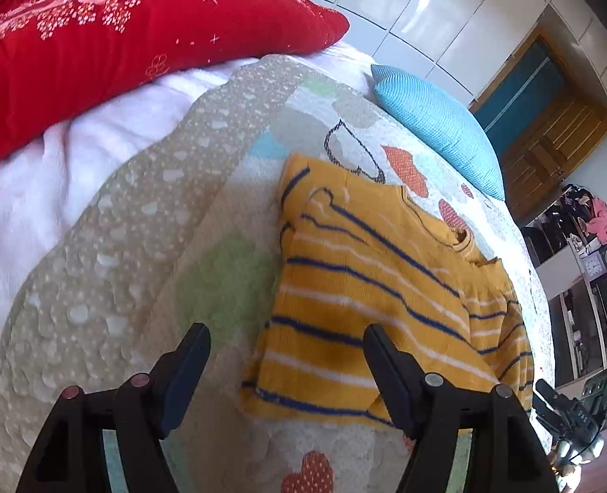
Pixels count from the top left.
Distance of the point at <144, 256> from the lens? Roughly 15.3 cm.
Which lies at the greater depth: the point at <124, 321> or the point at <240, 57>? It would be the point at <240, 57>.
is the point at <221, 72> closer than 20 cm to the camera no
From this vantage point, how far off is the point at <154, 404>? Maybe 5.7 cm.
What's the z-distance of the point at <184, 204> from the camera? Its depth is about 18.7 cm.
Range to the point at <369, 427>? Looks like 15.6 cm.
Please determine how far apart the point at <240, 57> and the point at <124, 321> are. Looks like 45.8 cm.
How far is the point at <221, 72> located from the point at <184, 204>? My estimate is 28.5 cm.
